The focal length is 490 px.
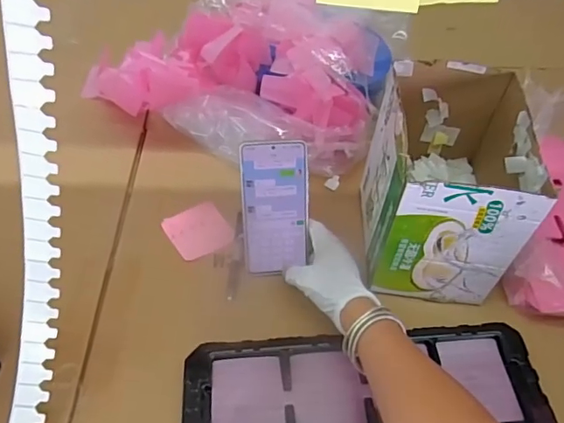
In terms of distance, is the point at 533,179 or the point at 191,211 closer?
the point at 533,179

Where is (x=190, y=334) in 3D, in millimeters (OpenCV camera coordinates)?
(-106, 143, 579)

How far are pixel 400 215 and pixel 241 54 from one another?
16.25 inches

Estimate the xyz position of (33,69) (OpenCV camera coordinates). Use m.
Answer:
(-0.183, -0.105, 0.372)

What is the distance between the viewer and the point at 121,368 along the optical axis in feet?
1.791

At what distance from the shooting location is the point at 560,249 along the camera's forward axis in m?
0.626

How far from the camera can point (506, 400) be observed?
1.695ft

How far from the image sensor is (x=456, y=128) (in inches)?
24.17

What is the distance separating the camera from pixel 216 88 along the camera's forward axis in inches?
31.63

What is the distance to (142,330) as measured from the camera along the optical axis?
0.576 metres

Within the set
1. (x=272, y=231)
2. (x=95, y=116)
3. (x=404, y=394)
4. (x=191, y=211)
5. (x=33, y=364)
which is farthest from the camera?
(x=95, y=116)

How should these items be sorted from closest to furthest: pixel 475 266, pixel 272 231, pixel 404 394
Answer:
pixel 404 394, pixel 475 266, pixel 272 231

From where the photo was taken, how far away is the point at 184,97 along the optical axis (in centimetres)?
72.4

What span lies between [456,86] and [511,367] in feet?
1.062

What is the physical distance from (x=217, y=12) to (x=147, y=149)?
9.08 inches

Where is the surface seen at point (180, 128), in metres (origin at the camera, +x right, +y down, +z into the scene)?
(-0.155, -0.127, 0.765)

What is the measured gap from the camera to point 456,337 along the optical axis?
0.548 metres

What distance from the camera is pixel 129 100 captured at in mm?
727

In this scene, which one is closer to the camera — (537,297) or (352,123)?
(537,297)

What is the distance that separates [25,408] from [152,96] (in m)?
0.434

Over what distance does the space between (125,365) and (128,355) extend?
12 millimetres

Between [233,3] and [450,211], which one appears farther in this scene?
[233,3]

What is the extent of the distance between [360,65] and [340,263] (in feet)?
1.088
